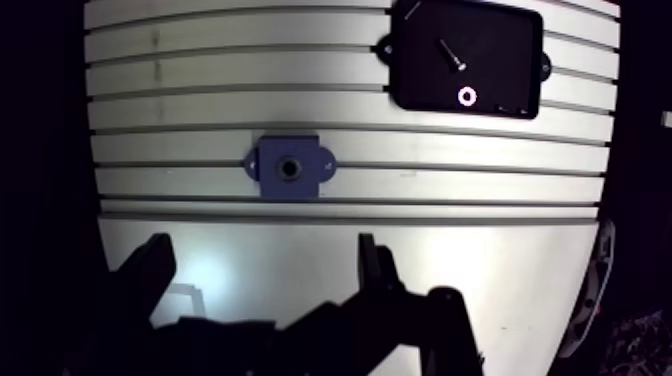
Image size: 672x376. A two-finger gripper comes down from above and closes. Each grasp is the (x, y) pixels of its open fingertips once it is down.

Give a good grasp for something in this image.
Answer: [[433, 69], [467, 44]]

